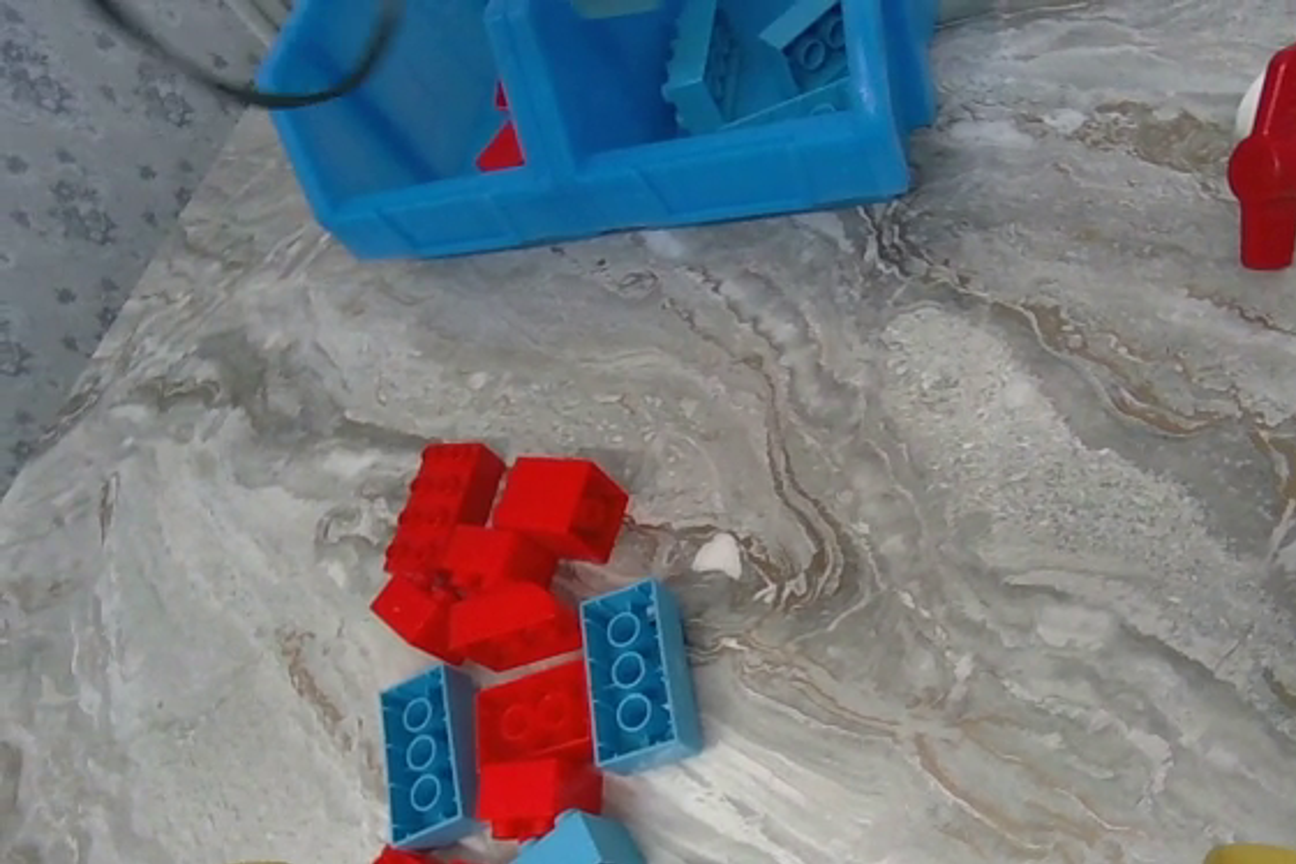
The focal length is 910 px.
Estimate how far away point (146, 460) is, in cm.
53.3
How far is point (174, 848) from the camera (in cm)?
39.8
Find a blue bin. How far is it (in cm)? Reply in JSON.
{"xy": [382, 155], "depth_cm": 47.7}
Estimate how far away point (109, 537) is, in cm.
51.5
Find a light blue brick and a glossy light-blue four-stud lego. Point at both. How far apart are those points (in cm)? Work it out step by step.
Light blue brick: pixel (587, 860), depth ≈ 28.5 cm
Glossy light-blue four-stud lego: pixel (423, 710), depth ≈ 35.3 cm
Difference across the image ≈ 8.4 cm
Depth difference = 35.3 − 28.5 = 6.8 cm
Distance = √(difference across the image² + depth difference²) = √(8.4² + 6.8²) = 10.8 cm
